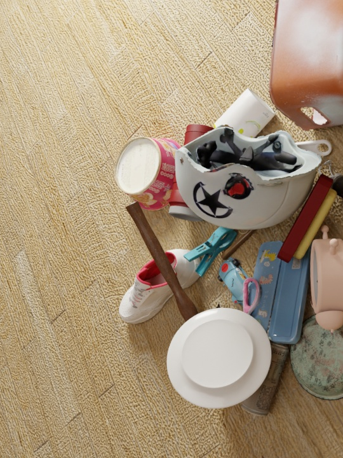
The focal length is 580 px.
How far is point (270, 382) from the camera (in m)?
1.07
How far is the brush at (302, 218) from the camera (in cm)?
106.0
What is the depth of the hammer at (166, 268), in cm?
118.1
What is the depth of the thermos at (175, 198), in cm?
127.6
